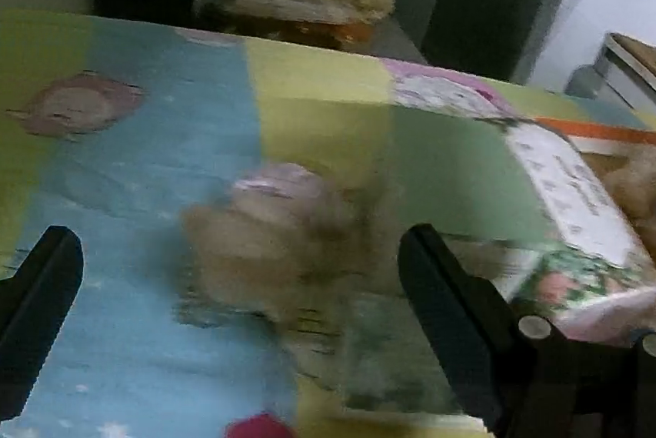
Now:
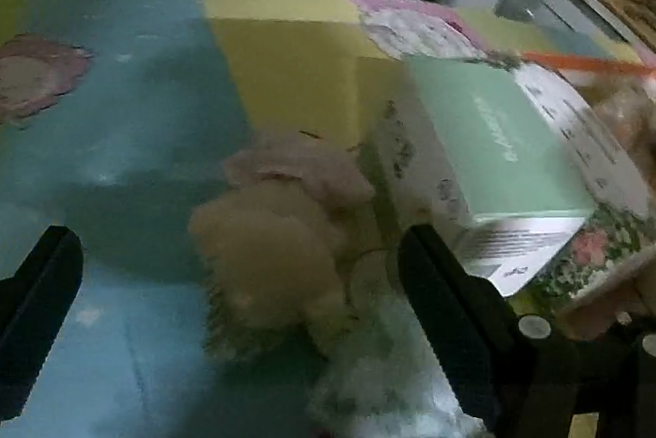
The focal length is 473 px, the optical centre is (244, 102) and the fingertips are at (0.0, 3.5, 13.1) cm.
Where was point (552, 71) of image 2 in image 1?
[554, 133]
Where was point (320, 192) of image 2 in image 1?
[309, 217]
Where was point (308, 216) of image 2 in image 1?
[295, 237]
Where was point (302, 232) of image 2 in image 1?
[287, 250]
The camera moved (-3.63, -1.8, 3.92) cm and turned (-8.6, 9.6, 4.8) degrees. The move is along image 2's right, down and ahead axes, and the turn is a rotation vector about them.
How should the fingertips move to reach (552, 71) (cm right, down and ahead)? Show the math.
Same point in image 1: (554, 133)
Lens distortion: significant, but it mostly cancels in the depth
With the camera's turn undone = (554, 133) rotated by (8.6, -9.6, -4.8) degrees = (451, 41)
Disparity in x = 451 - 552 = -101 px
Pixels from centre = 451 - 244 = 207 px
Depth = (focal length * move right - pixels from centre * move ahead) / disparity = (473 * (-3.63) - 207 * 3.92) / (-101) = (-1716.99 - 811.44) / (-101) = -2528.43 / (-101) = 25.0 cm
Right of the camera: about 19.3 cm
Down from the camera: about -1.9 cm
Offset = (right, down, depth) - fingertips = (19.3, -1.9, 25.0) - (0.0, 3.5, 13.1) = (19.3, -5.4, 11.9) cm
Between the fingers? no
